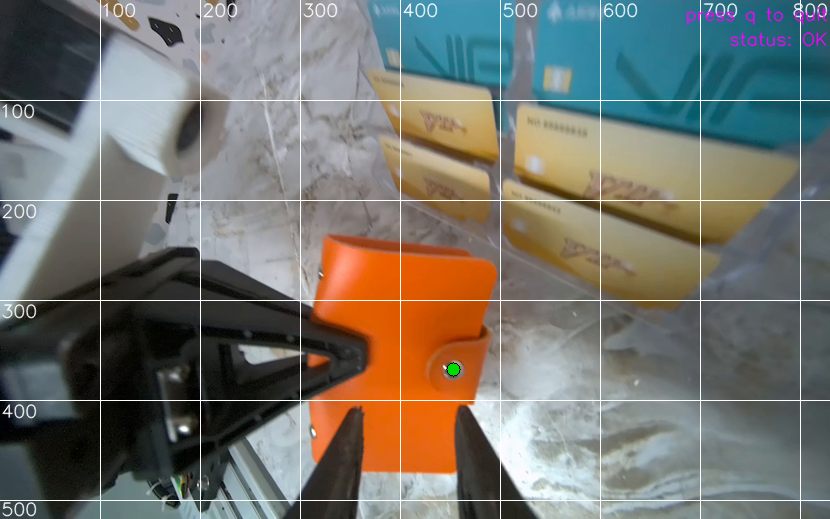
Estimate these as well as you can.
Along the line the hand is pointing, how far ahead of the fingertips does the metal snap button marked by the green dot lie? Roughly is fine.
0.03 meters ahead.

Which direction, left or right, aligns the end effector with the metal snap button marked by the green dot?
Right, judging by the image.

